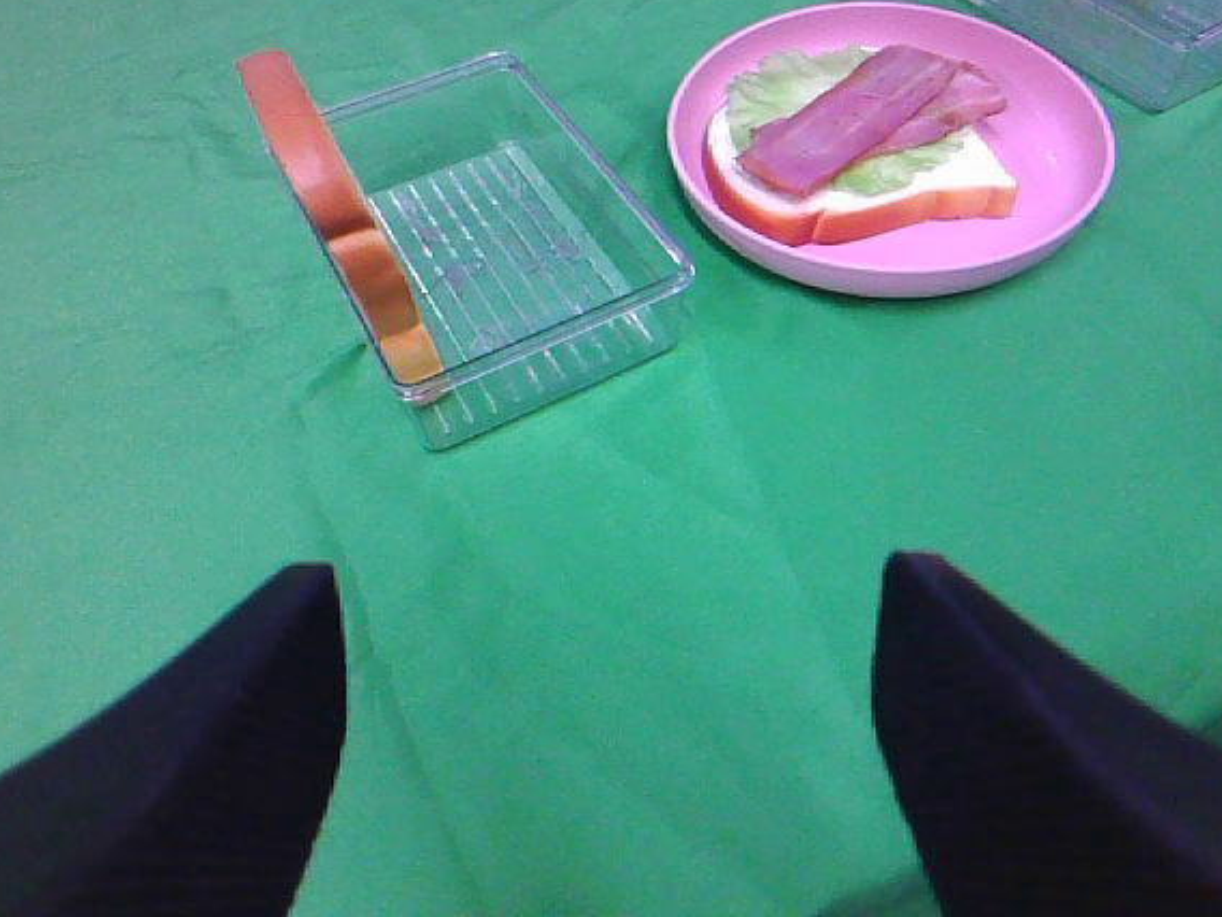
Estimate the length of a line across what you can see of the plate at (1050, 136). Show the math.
Physical size ≈ 20.7 cm
Edges: (670, 149), (1113, 149)
Size in the image = 1113 - 670 = 443 px
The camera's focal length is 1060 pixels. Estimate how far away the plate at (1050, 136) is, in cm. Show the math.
Depth = focal length · physical size / size in the image = 1060 · 20.7 / 443 = 49.5 cm
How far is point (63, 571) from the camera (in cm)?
41.5
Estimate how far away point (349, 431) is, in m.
0.452
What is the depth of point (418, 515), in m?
0.422
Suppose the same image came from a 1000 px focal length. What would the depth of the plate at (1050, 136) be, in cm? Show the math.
Depth = focal length · physical size / size in the image = 1000 · 20.7 / 443 = 46.7 cm
